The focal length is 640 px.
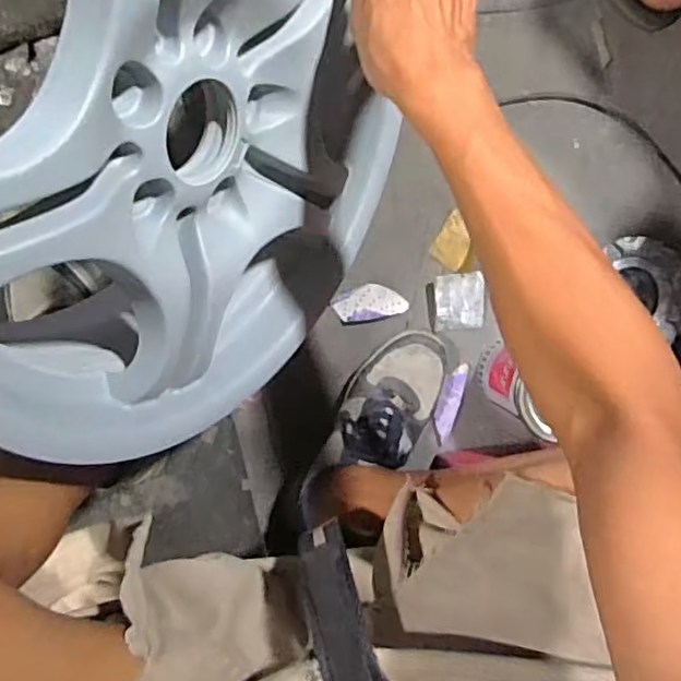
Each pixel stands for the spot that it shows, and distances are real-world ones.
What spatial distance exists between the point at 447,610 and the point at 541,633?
66 mm

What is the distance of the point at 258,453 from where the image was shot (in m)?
0.742

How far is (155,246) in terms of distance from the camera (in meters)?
0.428

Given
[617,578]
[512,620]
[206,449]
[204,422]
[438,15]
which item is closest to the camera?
[617,578]

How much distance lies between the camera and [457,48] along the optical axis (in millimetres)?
402

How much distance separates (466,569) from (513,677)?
0.250 ft

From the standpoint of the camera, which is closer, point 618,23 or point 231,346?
point 231,346

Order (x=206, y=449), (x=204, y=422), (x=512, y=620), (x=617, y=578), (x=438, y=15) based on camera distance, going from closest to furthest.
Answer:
(x=617, y=578) → (x=438, y=15) → (x=512, y=620) → (x=204, y=422) → (x=206, y=449)

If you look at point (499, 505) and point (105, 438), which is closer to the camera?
point (105, 438)

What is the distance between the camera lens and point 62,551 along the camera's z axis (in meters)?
0.569

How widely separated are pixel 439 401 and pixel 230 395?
30.5 cm

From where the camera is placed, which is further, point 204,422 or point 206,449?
point 206,449

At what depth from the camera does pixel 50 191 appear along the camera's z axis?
1.183 ft

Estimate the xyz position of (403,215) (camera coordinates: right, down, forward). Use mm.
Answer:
(71, -142, 725)

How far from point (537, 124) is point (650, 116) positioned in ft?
0.434

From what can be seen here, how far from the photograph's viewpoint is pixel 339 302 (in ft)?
2.414

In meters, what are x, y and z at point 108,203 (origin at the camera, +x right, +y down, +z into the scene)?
(-0.141, -0.083, 0.386)

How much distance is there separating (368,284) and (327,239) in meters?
0.135

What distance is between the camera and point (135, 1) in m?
0.327

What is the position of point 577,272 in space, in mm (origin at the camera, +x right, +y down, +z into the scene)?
(129, -37, 346)

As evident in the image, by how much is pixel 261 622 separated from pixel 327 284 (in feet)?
1.002

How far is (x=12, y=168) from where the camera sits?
31.0 cm

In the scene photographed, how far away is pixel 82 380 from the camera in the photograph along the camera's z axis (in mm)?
449
